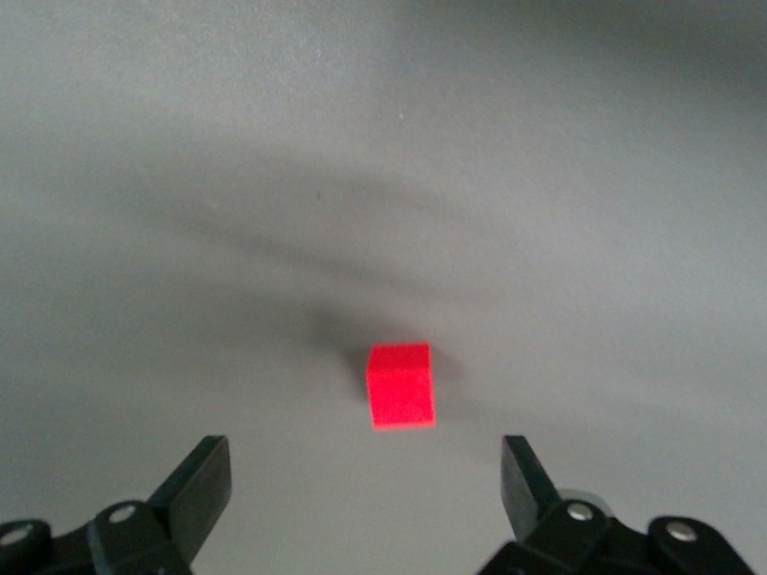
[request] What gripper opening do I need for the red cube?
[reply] 0.036m.
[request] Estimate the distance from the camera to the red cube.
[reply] 0.252m.
